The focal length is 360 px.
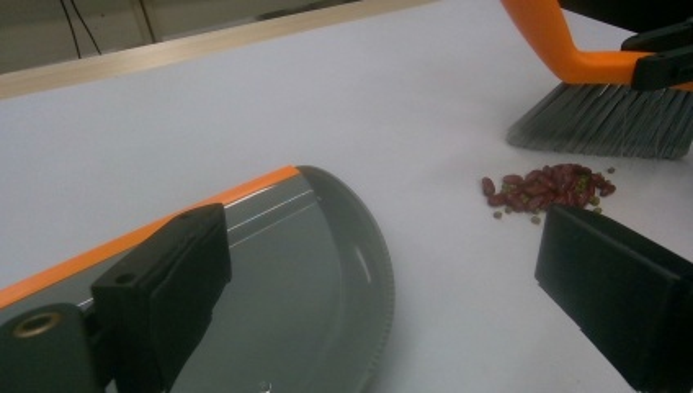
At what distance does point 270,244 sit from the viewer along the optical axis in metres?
0.201

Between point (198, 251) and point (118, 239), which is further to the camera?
point (118, 239)

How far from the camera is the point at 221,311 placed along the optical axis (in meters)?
0.172

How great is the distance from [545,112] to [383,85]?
14.1cm

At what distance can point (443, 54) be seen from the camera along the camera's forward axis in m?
0.394

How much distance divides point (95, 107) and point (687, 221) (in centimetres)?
44.6

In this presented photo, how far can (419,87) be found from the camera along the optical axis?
339 mm

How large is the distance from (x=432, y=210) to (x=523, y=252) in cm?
5.9

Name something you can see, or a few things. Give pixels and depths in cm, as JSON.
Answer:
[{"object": "bristles", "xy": [605, 118], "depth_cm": 28.8}, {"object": "beans", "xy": [543, 187], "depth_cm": 24.6}, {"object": "dustpan", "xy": [311, 271], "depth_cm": 19.2}]

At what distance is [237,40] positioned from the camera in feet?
1.408

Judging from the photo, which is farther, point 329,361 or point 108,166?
point 108,166

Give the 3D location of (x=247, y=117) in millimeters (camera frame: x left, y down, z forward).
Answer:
(79, -64, 286)

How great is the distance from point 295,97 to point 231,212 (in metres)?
0.141

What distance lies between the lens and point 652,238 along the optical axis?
227 millimetres

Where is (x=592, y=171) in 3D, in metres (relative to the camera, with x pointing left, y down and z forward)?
(-0.190, -0.019, 0.269)

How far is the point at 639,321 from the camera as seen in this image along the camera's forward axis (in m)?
0.064

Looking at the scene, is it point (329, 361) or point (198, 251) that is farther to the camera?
point (329, 361)

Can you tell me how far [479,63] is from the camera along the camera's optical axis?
1.264 ft
